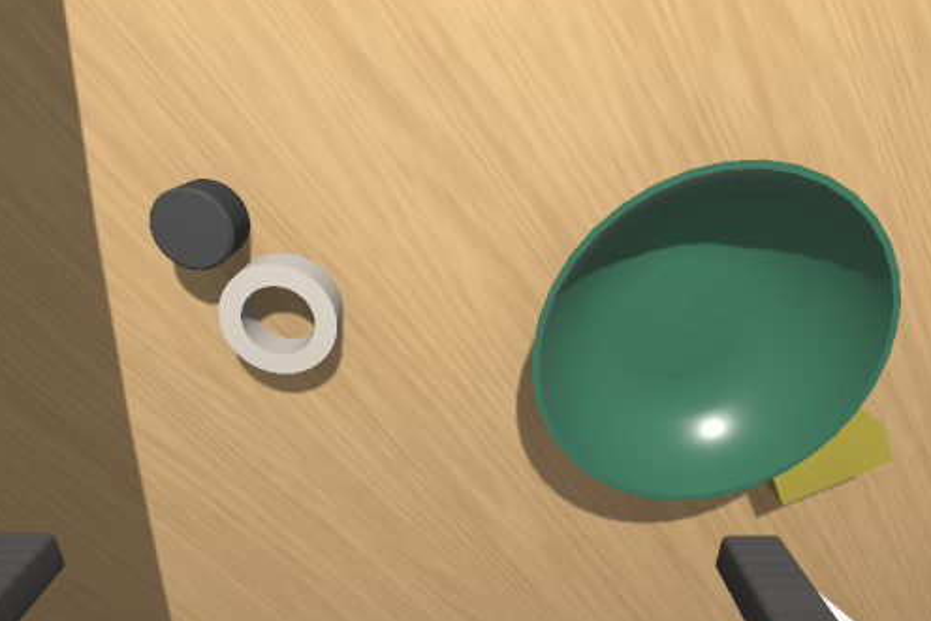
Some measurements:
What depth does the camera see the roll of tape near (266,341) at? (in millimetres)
277
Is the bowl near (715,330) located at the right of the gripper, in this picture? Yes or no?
yes
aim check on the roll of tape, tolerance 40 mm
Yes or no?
no
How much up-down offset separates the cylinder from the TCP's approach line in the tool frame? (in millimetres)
up: 17
